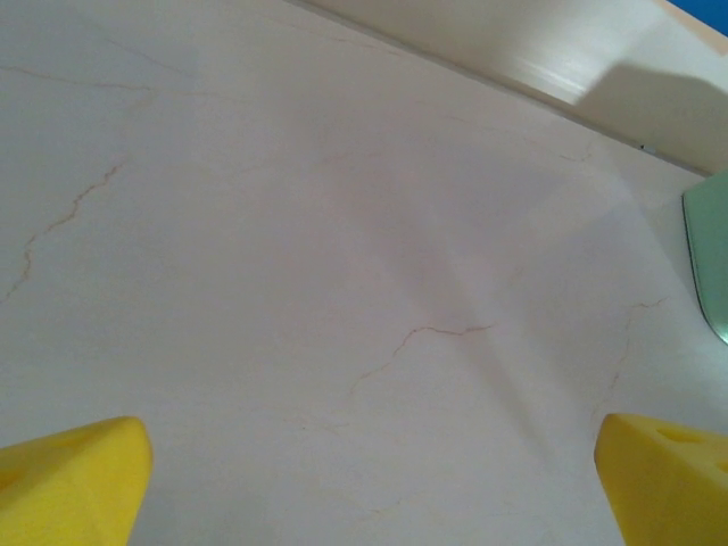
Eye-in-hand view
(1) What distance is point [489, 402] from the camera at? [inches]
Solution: Maybe 11.9in.
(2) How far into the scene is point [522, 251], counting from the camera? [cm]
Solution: About 38.1cm.
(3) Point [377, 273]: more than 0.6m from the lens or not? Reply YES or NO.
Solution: NO
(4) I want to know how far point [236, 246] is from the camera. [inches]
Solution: Roughly 10.8in from the viewpoint.
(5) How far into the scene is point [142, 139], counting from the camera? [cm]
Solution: Its depth is about 28.0cm.
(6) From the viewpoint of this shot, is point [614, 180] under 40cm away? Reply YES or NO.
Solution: NO
